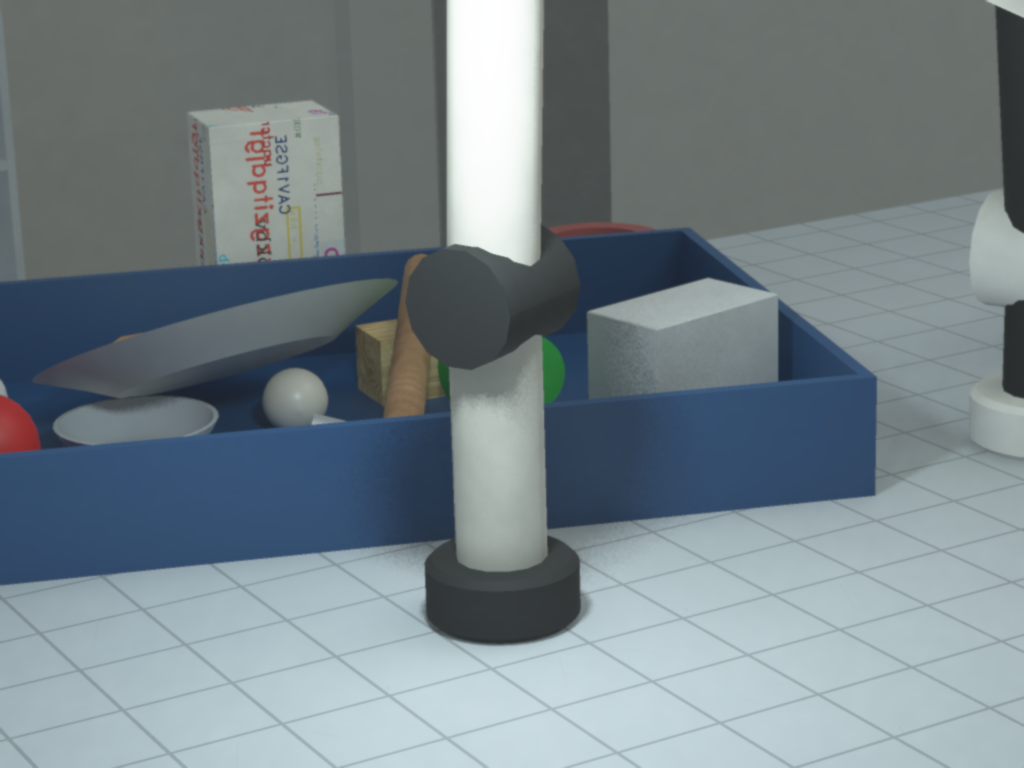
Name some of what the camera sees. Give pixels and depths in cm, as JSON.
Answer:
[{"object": "ball", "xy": [294, 398], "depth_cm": 160.4}]

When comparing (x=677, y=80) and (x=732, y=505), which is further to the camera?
(x=677, y=80)

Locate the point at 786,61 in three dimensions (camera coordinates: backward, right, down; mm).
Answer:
(-4322, 480, -564)

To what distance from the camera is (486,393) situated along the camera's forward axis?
1.264 metres

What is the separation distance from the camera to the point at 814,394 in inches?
57.58

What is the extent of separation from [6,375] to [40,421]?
10.1 cm

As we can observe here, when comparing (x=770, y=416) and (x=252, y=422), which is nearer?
(x=770, y=416)

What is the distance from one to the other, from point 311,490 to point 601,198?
3.027m

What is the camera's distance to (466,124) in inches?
48.24

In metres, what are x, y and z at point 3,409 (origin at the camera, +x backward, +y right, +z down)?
(-1.478, -0.304, 0.015)

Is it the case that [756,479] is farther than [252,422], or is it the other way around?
[252,422]

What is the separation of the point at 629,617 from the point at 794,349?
331 millimetres

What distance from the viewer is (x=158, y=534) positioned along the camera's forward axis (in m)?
1.400

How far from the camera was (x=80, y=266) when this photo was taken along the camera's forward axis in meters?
4.509

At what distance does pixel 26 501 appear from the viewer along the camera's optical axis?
4.523ft

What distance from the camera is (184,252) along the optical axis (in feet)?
14.729

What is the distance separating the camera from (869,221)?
85.14 inches

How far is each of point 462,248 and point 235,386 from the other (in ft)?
1.728
